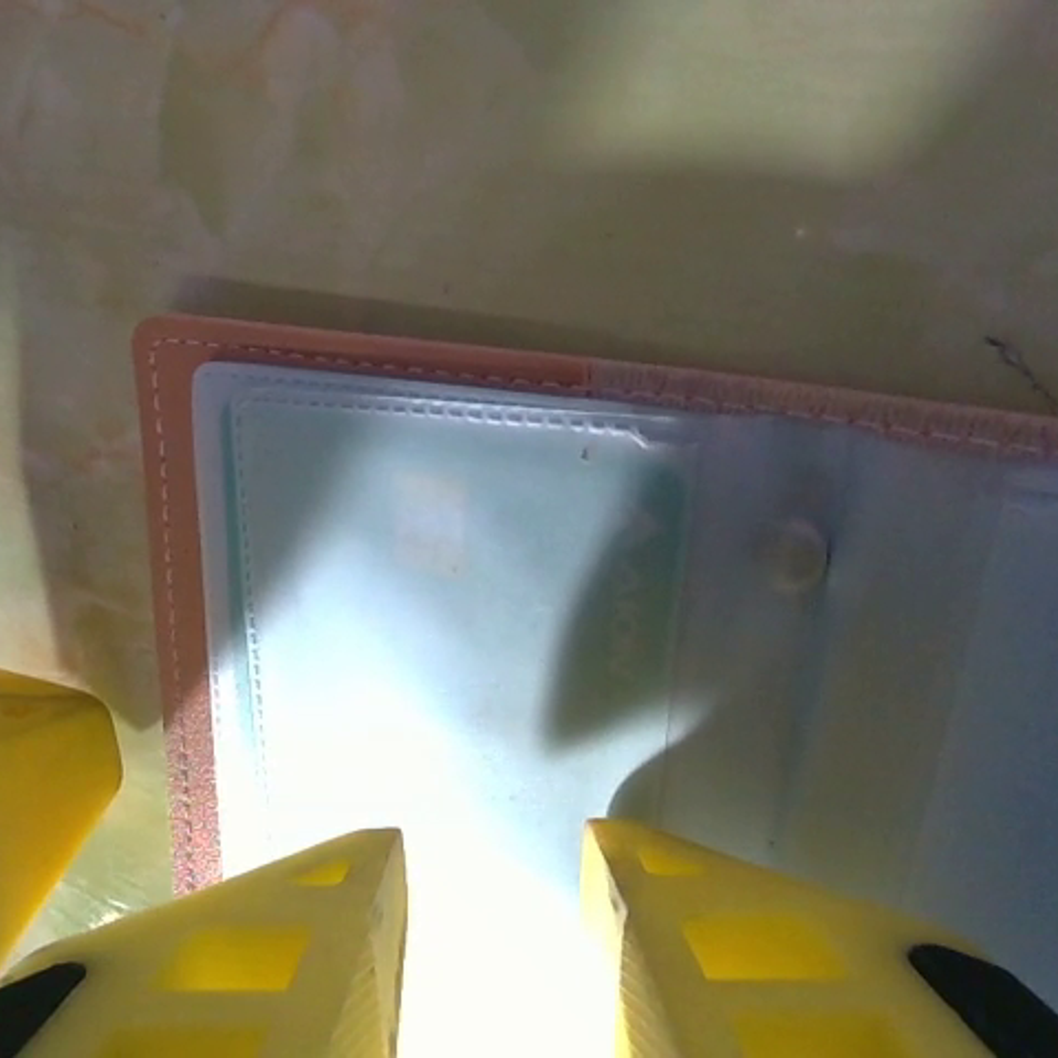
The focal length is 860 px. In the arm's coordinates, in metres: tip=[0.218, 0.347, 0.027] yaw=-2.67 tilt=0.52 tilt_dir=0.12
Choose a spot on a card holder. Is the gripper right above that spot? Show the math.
Card holder: pixel (430, 596)
Spot straight below the gripper: (532, 823)
Error right in the picture ≈ -0.012 m
Error up in the picture ≈ 0.027 m
Picture right, in the arm's axes = (cos(yaw), sin(yaw)) = (cos(-2.67), sin(-2.67)) = (-0.891, -0.454)
Picture up, in the arm's axes = (-sin(yaw), cos(yaw)) = (0.454, -0.891)
Move = error right × picture right + error up × picture up = -0.012 × (-0.891, -0.454) + 0.027 × (0.454, -0.891) = (0.023, -0.019) m
Goal = tip + move = (0.218, 0.347) + (0.023, -0.019) = (0.241, 0.328) m
Distance to move = √(0.023² + (-0.019)²) = 0.030 m
Lined up (within 0.02 m)? 0.030 ≥ 0.02, so no
